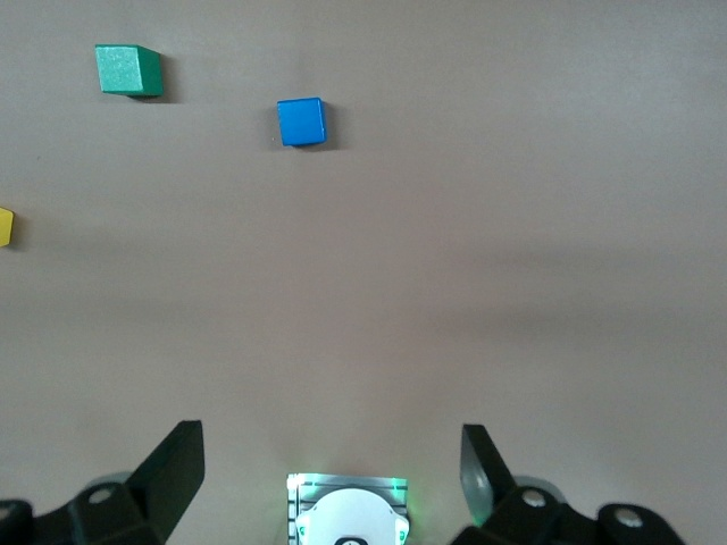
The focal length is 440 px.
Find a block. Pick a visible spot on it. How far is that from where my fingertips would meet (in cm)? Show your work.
Where the fingertips would meet: pixel (337, 434), depth: about 16.4 cm
Block: pixel (130, 68), depth: about 48.3 cm
Ahead = object depth - fingertip depth = 48.3 - 16.4 = 31.9 cm
Right of the fingertips: about -25.2 cm
Down from the fingertips: about -28.8 cm
Total distance = sqrt(ahead^2 + right^2 + down^2) = sqrt(31.9^2 + (-25.2)^2 + (-28.8)^2) = 49.8 cm
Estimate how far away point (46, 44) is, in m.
0.521
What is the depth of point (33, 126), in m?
0.550
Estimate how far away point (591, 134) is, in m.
0.547
